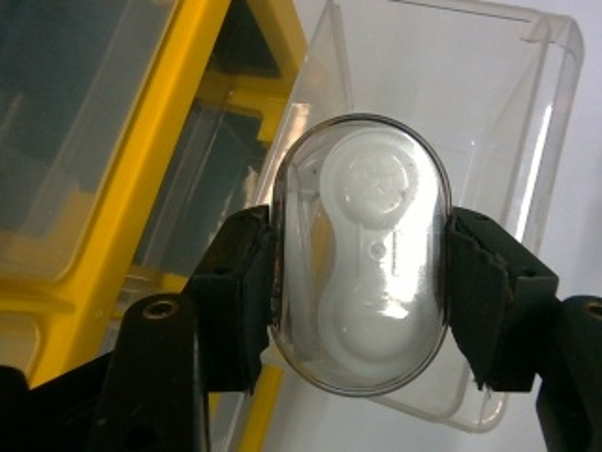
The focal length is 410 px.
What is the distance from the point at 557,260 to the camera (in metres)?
0.28

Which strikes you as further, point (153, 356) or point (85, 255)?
point (85, 255)

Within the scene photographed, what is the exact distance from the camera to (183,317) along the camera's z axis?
0.07m

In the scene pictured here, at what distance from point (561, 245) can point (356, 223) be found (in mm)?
263

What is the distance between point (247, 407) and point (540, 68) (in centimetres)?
24.7

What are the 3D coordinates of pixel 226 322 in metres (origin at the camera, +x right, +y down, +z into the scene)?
(-0.013, 0.017, 0.071)

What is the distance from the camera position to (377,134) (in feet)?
0.27

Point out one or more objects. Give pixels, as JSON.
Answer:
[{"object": "small oval clear case", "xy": [358, 255]}]

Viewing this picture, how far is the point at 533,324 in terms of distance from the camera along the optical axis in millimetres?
66

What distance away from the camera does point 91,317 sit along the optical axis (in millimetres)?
108

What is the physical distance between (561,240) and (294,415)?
0.23 meters

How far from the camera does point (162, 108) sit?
119mm

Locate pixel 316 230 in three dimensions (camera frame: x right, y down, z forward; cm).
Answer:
(0.3, 0.1, 7.9)

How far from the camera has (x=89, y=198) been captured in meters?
0.11

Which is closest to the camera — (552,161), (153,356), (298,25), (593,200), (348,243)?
(153,356)

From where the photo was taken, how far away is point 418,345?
0.08 m

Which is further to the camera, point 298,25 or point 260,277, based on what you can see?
point 298,25
